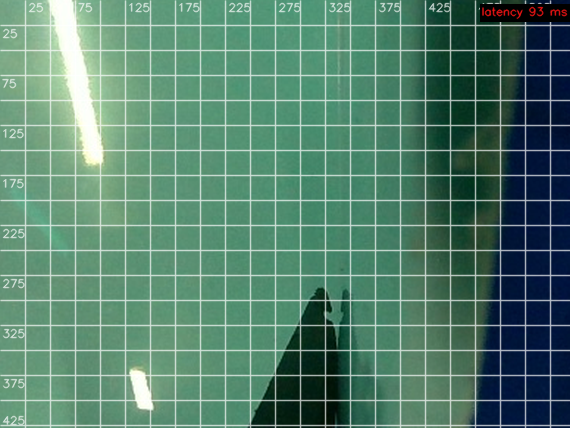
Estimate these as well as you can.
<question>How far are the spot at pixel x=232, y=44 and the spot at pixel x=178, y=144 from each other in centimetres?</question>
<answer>3</answer>
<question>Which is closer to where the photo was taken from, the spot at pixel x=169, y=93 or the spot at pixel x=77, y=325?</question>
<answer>spot at pixel x=169, y=93</answer>
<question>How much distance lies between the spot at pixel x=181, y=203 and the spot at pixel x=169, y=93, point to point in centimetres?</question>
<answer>3</answer>
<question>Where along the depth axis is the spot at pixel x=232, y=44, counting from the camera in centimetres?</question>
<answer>13</answer>
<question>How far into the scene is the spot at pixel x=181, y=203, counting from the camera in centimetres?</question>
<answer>15</answer>
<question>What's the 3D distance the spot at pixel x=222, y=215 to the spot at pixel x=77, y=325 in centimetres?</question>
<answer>5</answer>
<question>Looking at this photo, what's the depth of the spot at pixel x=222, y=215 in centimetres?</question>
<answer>15</answer>
